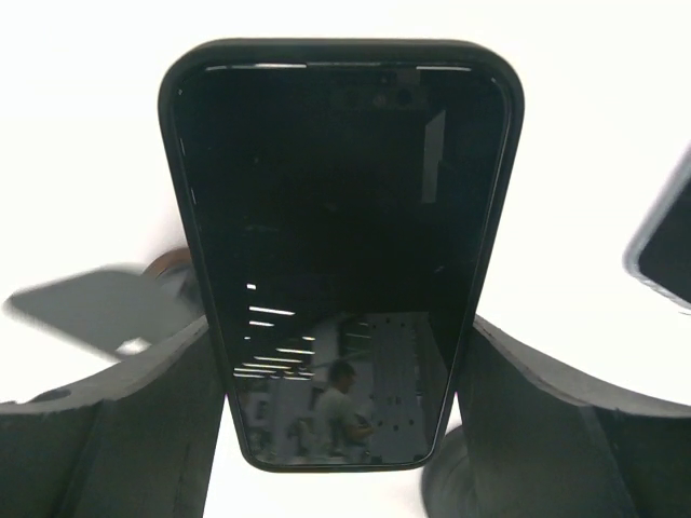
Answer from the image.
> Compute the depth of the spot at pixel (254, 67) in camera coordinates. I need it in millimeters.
About 78 mm from the camera.
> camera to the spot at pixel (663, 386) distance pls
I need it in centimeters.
It's about 33.7 cm away.
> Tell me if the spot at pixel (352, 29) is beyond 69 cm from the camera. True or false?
False
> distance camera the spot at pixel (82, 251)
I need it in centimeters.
It's 31.8 cm away.
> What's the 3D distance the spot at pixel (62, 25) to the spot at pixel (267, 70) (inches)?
Somewhere around 12.9 in.
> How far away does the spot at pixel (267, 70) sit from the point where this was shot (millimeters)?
I'd say 78 mm.
